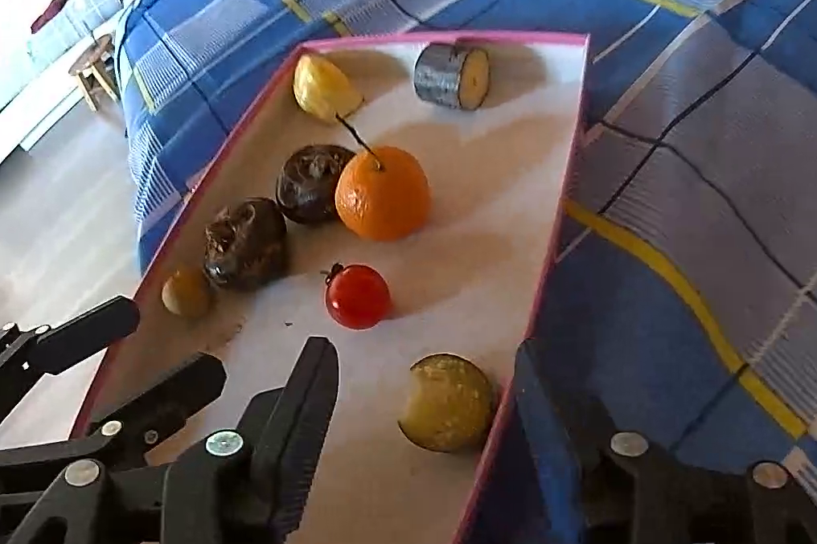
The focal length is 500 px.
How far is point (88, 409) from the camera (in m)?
0.19
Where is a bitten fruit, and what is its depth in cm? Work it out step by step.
Pixel: (445, 402)
Opposite edges: (408, 395), (495, 414)
Size in pixels = √((495 - 408)² + (414 - 395)²) = 89 px
Actual size ≈ 2.9 cm
Distance = focal length · actual size / size in pixels = 500 · 2.9 / 89 = 16.3 cm
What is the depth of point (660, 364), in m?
0.15
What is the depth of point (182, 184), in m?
0.31
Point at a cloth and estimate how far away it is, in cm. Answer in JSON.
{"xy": [758, 219], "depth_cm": 17.9}
